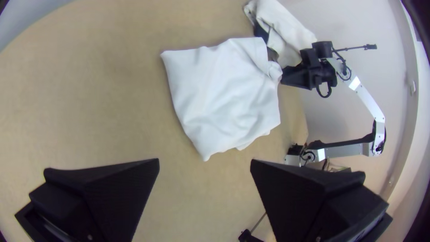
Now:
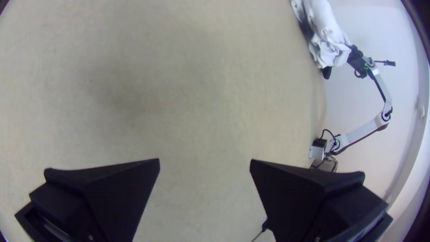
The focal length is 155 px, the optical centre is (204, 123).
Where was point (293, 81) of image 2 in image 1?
hidden
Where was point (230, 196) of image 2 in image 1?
[187, 220]
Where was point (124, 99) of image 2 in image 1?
[78, 161]
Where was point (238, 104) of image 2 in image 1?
[174, 145]
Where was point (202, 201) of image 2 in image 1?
[159, 227]
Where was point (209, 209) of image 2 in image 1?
[168, 232]
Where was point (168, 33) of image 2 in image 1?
[98, 100]
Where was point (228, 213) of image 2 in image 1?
[190, 233]
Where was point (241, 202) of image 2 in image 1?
[201, 224]
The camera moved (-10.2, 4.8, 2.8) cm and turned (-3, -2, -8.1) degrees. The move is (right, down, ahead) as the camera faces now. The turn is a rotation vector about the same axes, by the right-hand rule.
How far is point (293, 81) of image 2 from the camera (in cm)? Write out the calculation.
In image 1: hidden, so can't triangulate
Depth ≈ 35.2 cm
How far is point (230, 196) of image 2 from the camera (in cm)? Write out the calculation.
In image 1: (187, 220)
Lens distortion: too large to triangulate
Depth ≈ 26.3 cm
